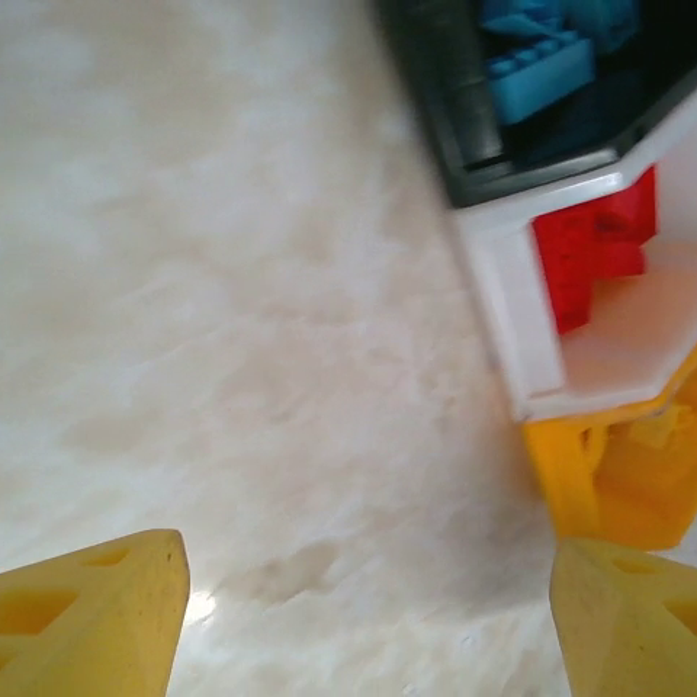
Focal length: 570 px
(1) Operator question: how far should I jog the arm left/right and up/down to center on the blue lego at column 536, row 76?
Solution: 70 millimeters right, then 72 millimeters up
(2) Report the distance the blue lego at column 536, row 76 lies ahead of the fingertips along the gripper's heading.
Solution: 202 millimeters
